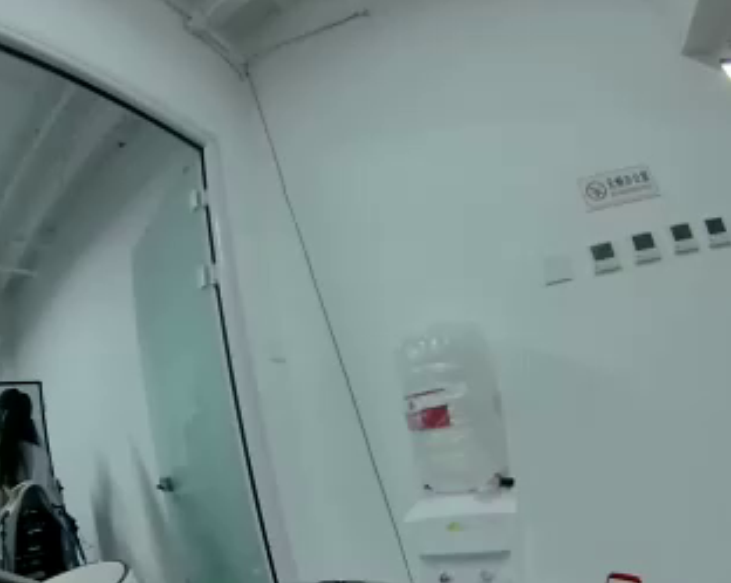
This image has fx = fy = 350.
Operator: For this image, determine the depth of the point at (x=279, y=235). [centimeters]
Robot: 148.3
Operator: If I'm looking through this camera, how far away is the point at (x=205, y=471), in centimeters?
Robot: 111.6
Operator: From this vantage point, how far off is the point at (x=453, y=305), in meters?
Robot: 1.162
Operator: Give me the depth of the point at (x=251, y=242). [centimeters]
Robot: 137.9
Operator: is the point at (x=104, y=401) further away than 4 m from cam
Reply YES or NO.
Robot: NO
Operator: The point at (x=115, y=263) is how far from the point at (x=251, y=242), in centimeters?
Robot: 105.7
